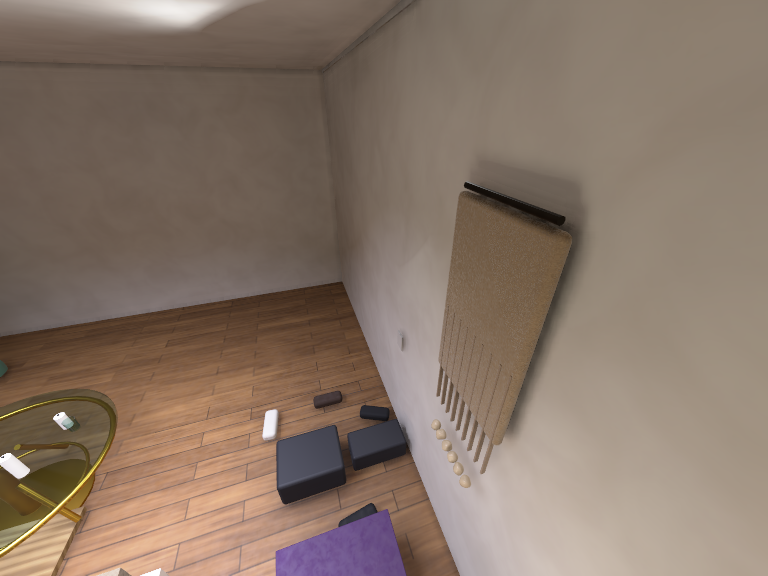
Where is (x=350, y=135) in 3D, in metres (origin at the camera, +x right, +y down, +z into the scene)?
(-0.284, -1.294, 2.479)

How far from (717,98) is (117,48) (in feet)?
10.497

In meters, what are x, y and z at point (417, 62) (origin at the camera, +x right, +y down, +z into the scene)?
(0.135, -0.909, 1.177)

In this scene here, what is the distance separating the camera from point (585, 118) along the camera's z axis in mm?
576

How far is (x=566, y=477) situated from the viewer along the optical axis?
0.782m

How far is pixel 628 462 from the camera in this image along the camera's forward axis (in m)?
0.609

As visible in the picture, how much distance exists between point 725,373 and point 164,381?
3.784 m

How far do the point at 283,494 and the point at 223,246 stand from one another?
3.049 metres

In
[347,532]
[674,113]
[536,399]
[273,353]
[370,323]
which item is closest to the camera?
[674,113]

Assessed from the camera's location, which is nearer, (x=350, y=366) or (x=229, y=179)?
(x=350, y=366)

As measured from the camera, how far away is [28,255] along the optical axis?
3240 mm

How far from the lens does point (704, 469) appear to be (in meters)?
0.486

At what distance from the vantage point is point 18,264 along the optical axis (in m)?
3.253

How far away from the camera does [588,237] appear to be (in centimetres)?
61.1

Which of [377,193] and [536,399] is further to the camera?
[377,193]

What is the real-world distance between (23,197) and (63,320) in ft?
5.047

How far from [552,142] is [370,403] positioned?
8.287 feet

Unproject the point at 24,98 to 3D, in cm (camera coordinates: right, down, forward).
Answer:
(-327.7, -172.7, 266.2)

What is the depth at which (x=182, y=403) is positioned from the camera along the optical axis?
271.5cm

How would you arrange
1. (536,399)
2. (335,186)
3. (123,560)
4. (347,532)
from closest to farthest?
(536,399) → (347,532) → (123,560) → (335,186)

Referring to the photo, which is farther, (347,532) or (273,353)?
(273,353)

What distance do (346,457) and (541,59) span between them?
253.7 cm

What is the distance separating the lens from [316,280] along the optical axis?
176.52 inches
